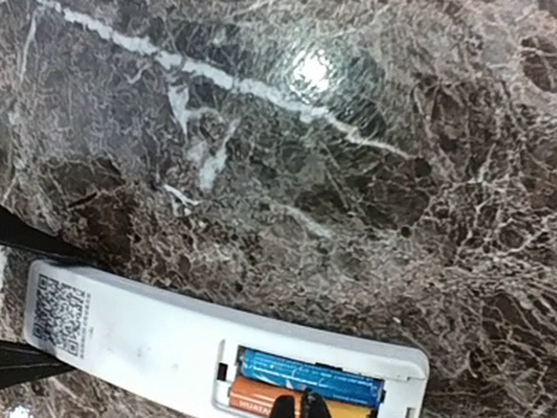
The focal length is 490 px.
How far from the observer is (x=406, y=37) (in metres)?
0.152

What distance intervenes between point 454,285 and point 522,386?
0.040 metres

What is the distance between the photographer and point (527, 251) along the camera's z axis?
0.135 m

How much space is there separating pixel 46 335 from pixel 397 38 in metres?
0.167

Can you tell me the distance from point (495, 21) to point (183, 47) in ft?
0.384

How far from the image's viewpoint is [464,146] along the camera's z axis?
0.471 ft

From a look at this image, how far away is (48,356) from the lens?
16.6 centimetres

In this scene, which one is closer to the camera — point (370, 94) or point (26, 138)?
point (370, 94)

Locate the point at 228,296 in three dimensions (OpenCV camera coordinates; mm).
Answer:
(-17, 31, 167)

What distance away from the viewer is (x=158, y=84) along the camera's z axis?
18.4 cm

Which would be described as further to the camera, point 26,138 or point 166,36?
point 26,138

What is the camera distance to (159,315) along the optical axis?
15.2 cm

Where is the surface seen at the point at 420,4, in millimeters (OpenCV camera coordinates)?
(49, -69, 151)

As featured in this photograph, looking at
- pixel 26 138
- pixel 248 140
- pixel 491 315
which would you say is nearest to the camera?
pixel 491 315

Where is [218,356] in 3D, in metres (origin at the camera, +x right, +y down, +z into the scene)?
(-0.018, 0.045, 0.145)

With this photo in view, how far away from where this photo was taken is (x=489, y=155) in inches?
5.54

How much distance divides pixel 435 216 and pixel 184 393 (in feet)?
0.318

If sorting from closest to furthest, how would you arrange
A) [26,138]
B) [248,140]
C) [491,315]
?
[491,315], [248,140], [26,138]

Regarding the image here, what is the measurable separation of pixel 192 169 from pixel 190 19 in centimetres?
6.1

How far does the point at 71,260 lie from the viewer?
173mm

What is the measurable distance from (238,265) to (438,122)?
0.269ft

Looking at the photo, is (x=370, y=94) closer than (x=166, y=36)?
Yes

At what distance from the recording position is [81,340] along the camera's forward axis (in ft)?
0.530
